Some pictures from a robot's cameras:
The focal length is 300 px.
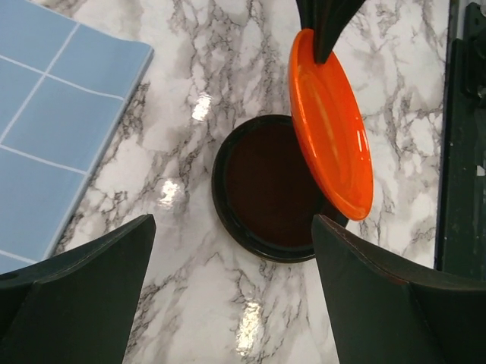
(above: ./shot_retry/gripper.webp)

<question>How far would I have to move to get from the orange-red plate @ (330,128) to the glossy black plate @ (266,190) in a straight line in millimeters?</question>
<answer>88</answer>
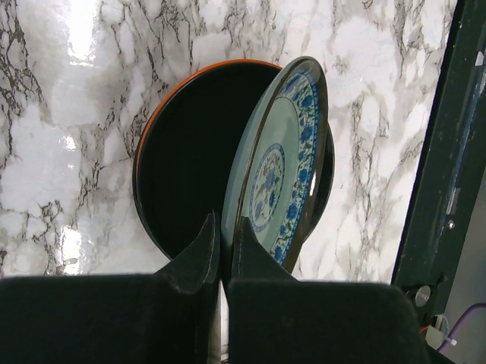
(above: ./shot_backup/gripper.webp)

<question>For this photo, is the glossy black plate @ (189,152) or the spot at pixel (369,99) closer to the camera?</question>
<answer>glossy black plate @ (189,152)</answer>
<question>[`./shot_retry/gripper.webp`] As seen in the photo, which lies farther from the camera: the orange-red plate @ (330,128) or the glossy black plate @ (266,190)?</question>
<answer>glossy black plate</answer>
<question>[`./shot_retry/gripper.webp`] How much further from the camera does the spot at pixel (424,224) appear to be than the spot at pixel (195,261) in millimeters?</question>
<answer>82</answer>
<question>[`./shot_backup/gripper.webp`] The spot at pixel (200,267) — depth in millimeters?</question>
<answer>84</answer>
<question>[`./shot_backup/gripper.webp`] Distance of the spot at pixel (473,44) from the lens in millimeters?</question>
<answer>339</answer>
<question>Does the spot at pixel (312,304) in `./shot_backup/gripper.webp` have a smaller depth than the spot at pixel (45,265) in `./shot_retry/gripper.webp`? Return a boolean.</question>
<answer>True</answer>
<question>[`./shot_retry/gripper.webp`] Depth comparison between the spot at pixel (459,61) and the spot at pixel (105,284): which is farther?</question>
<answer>spot at pixel (459,61)</answer>
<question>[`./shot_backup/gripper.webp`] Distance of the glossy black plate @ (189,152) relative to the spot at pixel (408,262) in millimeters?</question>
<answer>322</answer>
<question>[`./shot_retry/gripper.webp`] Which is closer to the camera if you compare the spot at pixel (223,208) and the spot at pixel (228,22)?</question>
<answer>spot at pixel (223,208)</answer>
